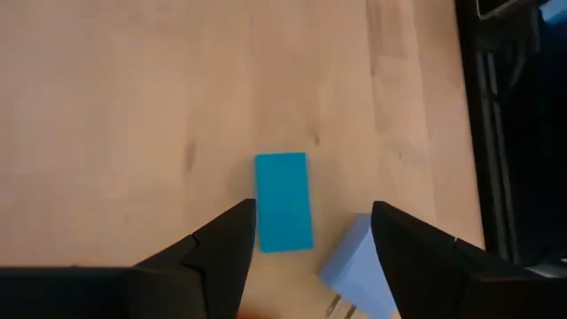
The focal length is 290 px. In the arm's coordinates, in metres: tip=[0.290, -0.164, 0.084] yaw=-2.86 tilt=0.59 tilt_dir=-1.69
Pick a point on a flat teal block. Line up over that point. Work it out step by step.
Flat teal block: at (283, 203)
Spot straight below the gripper: (271, 214)
Offset right in the picture ≈ 0.007 m
Offset up in the picture ≈ 0.007 m
Picture right, in the arm's axes = (cos(yaw), sin(yaw)) = (cos(-2.86), sin(-2.86)) = (-0.961, -0.278)
Picture up, in the arm's axes = (-sin(yaw), cos(yaw)) = (0.278, -0.961)
Move = offset right * picture right + offset up * picture up = 0.007 * (-0.961, -0.278) + 0.007 * (0.278, -0.961) = (-0.005, -0.009) m
New position = tip + move = (0.290, -0.164) + (-0.005, -0.009) = (0.285, -0.173) m
Distance to move = sqrt((-0.005)^2 + (-0.009)^2) = 0.010 m
Lined up already (within 0.02 m)? 0.010 < 0.02, so yes
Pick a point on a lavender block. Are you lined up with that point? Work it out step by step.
Lavender block: at (360, 265)
Spot straight below the gripper: (271, 214)
Offset right in the picture ≈ 0.054 m
Offset up in the picture ≈ -0.032 m
Picture right, in the arm's axes = (cos(yaw), sin(yaw)) = (cos(-2.86), sin(-2.86)) = (-0.961, -0.278)
Picture up, in the arm's axes = (-sin(yaw), cos(yaw)) = (0.278, -0.961)
Move = offset right * picture right + offset up * picture up = 0.054 * (-0.961, -0.278) + (-0.032) * (0.278, -0.961) = (-0.061, 0.016) m
New position = tip + move = (0.290, -0.164) + (-0.061, 0.016) = (0.229, -0.148) m
Distance to move = sqrt((-0.061)^2 + 0.016^2) = 0.063 m
Lined up (within 0.02 m)? 0.063 >= 0.02, so no
